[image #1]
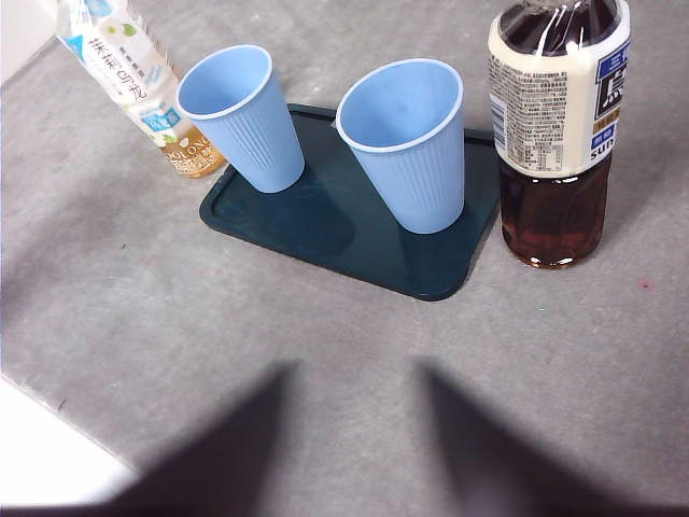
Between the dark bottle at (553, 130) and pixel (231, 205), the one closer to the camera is the dark bottle at (553, 130).
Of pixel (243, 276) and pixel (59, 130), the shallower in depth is pixel (243, 276).
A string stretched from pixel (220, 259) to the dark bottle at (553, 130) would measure three hundred five millimetres.
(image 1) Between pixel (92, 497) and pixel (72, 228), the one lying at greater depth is pixel (72, 228).
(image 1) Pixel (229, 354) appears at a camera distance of three hundred eighty-three millimetres.
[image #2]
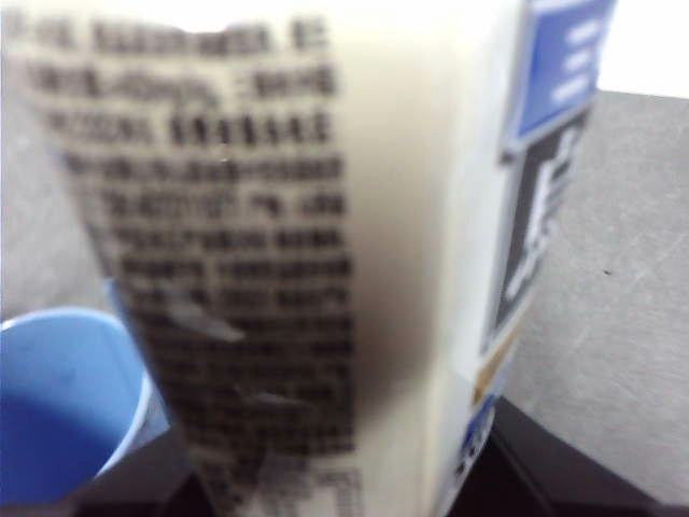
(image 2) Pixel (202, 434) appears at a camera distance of sixty-one millimetres.
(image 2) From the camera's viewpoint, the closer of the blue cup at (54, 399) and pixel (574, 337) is the blue cup at (54, 399).
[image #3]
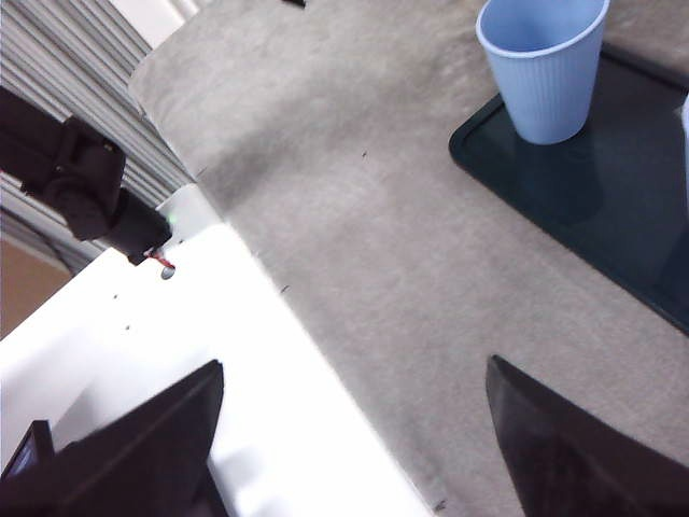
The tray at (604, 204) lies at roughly three hundred fifty-seven millimetres from the camera.
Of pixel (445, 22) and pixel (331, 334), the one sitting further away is pixel (445, 22).
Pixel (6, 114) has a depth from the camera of three hundred eighty-two millimetres.
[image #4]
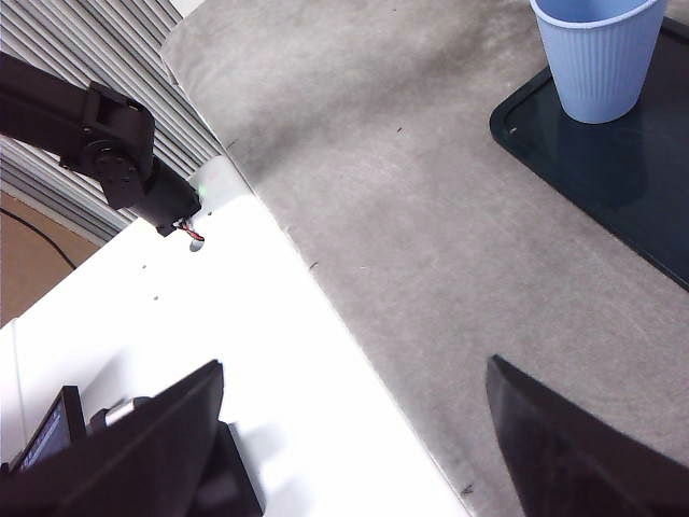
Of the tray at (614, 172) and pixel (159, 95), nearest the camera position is the tray at (614, 172).
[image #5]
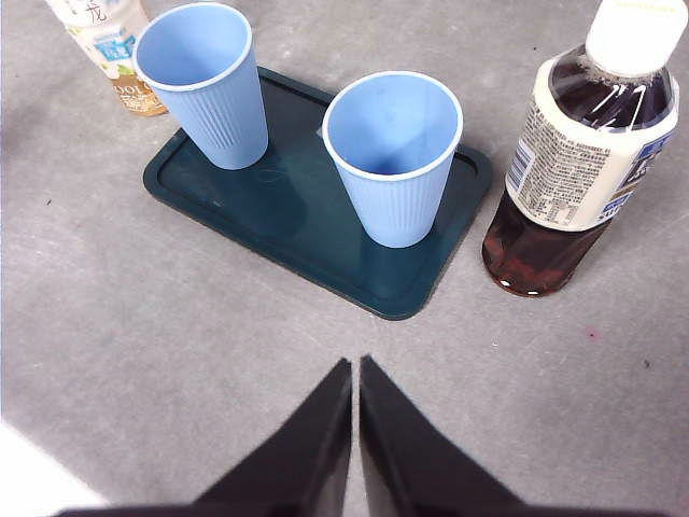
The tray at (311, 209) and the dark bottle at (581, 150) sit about two hundred thirty-three millimetres from each other.
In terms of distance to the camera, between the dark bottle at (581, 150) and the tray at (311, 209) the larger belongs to the tray.
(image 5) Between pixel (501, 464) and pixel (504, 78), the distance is three hundred twenty-five millimetres.
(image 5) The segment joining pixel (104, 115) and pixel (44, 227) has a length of one hundred twenty-five millimetres.
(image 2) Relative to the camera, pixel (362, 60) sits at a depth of forty-two millimetres.
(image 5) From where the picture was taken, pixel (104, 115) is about four hundred seventy millimetres away.
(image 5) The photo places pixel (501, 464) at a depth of three hundred four millimetres.
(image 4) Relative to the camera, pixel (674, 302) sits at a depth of three hundred six millimetres.
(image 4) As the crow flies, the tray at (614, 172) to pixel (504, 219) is eighty-three millimetres.
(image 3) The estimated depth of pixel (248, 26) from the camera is seven hundred one millimetres.
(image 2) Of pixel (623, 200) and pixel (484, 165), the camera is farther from pixel (623, 200).
